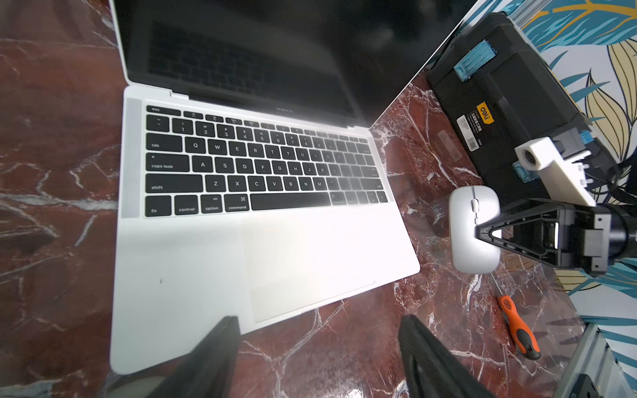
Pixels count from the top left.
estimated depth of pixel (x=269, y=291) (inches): 8
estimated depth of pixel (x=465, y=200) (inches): 12
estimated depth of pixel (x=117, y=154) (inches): 7
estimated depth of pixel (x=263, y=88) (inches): 10
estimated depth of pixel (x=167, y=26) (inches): 7
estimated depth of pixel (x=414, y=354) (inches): 3
